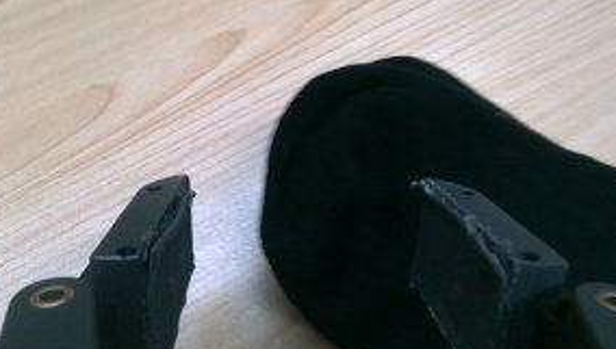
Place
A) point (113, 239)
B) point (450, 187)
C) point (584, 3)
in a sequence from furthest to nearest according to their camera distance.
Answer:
point (584, 3) > point (450, 187) > point (113, 239)

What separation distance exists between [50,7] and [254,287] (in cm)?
12.9

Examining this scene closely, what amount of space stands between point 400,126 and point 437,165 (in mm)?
15

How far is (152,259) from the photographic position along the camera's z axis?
0.233 ft

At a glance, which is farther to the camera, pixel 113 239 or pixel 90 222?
pixel 90 222

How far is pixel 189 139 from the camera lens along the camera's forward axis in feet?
0.472

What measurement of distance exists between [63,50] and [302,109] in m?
0.087

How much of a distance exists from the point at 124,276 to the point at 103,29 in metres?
0.126

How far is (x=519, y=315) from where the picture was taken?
0.073 meters

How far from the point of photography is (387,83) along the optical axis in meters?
0.149

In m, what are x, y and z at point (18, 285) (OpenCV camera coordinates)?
(-0.076, 0.029, 0.115)

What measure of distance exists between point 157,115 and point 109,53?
33 millimetres

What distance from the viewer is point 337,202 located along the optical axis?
11.7 cm

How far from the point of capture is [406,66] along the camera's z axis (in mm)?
165

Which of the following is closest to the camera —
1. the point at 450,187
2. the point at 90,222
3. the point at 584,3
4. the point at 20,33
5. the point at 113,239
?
the point at 113,239

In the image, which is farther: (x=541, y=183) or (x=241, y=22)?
(x=241, y=22)

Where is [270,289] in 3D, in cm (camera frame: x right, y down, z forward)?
(-1.0, 3.0, 12.0)

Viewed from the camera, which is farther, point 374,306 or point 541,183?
point 541,183

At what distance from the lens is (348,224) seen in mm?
115

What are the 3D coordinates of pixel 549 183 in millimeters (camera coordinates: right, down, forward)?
(66, 2, 136)

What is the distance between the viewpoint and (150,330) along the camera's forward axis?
69mm

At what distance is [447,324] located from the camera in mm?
88

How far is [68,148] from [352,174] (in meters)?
0.086
